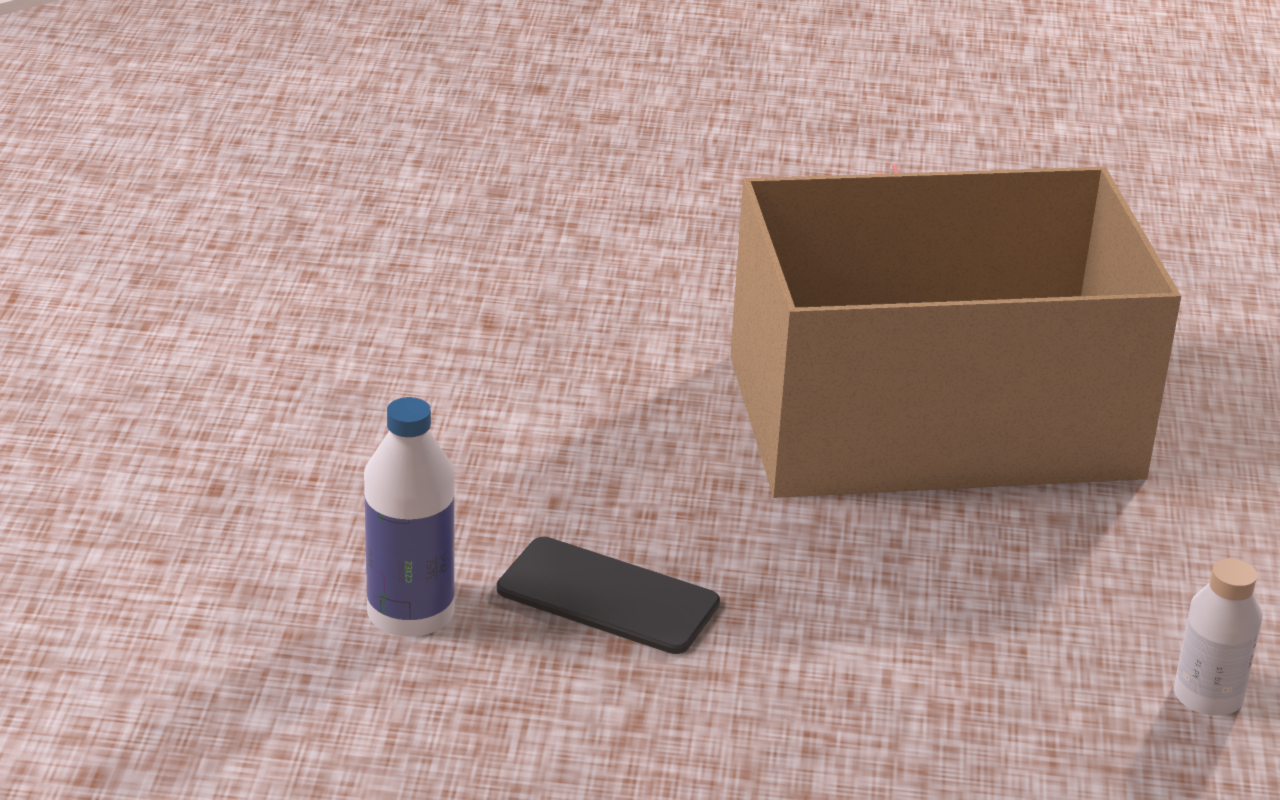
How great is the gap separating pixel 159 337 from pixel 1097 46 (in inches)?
41.99

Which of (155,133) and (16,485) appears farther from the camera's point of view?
(155,133)

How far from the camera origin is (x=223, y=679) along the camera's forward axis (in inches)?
70.72

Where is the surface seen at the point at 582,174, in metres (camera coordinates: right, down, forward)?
(-0.054, -0.210, 2.409)

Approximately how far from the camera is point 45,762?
67.69 inches

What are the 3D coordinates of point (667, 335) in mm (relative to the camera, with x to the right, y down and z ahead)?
(23, -54, 2186)

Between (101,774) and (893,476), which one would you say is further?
(893,476)

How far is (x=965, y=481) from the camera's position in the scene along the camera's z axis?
201.7 cm

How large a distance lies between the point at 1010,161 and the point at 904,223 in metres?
0.392

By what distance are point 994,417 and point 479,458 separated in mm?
401

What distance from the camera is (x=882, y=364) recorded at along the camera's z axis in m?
1.943

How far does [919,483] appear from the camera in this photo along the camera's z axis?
2.012m

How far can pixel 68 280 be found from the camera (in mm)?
2219

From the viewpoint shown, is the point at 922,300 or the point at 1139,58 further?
the point at 1139,58

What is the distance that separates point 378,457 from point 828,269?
0.498 metres

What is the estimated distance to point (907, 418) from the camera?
197.5 centimetres

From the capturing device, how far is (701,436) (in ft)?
6.773
